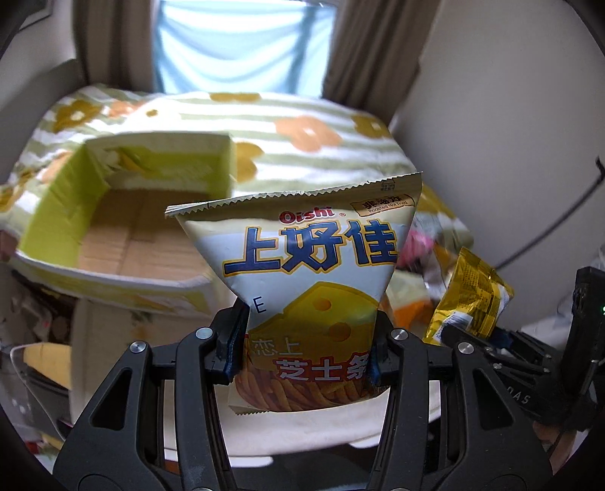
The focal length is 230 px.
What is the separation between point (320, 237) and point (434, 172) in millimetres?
1177

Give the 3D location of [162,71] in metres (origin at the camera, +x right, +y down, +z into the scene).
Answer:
(-0.901, -1.023, 1.032)

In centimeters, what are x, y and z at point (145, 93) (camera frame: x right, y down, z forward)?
(-96.1, -83.9, 99.7)

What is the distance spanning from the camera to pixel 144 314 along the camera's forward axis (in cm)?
25.9

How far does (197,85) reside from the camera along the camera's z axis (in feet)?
3.88

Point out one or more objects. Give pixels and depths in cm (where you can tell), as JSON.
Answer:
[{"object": "black cable", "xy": [548, 230]}, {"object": "floral striped bedcover", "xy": [287, 128], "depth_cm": 92.3}, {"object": "curtained window", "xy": [241, 42]}, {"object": "gold bag", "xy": [472, 298], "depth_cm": 15.7}, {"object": "open yellow-green cardboard box", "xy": [124, 212], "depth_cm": 33.2}, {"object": "white Oishi cheese-stick bag", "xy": [314, 272], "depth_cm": 7.6}]

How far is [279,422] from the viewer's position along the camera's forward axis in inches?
8.55

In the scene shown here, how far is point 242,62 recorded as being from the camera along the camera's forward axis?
1.13m

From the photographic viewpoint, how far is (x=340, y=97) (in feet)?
4.12

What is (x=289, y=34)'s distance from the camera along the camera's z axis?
1020 millimetres

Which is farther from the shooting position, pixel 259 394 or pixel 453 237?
pixel 453 237

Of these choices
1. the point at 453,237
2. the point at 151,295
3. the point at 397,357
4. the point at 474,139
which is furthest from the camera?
the point at 474,139

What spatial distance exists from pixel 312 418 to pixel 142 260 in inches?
13.18

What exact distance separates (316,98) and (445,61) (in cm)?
76.5

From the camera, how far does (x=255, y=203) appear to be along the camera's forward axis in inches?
3.54

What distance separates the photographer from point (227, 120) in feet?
2.90

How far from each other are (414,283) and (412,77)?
132.6 centimetres

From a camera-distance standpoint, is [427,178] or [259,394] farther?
[427,178]
